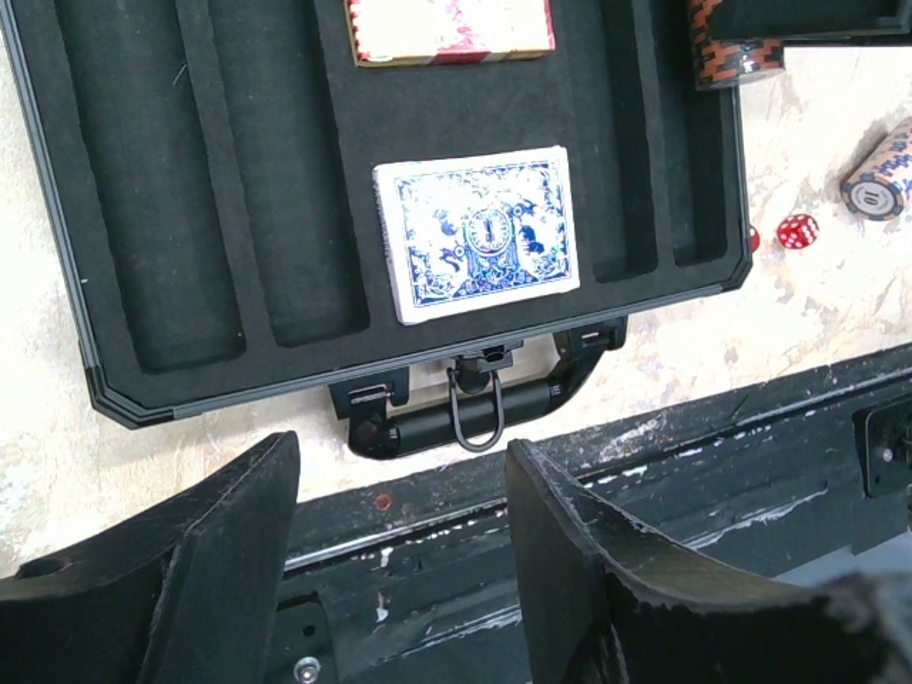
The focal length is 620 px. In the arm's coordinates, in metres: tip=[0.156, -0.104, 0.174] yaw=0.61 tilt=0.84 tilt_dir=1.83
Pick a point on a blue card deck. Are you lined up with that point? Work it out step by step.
Blue card deck: pixel (476, 210)
Spot straight below the gripper: (313, 384)
Error right in the image ≈ 0.069 m
Error up in the image ≈ 0.075 m
Image right, in the arm's axes = (cos(yaw), sin(yaw)) = (cos(0.61), sin(0.61)) = (0.820, 0.573)
Image up, in the arm's axes = (-sin(yaw), cos(yaw)) = (-0.573, 0.820)
Move = error right · image right + error up · image up = 0.069 · (0.820, 0.573) + 0.075 · (-0.573, 0.820) = (0.014, 0.101) m
Target = tip + move = (0.156, -0.104) + (0.014, 0.101) = (0.170, -0.003) m
Distance to move = √(0.014² + 0.101²) = 0.102 m
Lined up (within 0.02 m)? 0.102 ≥ 0.02, so no
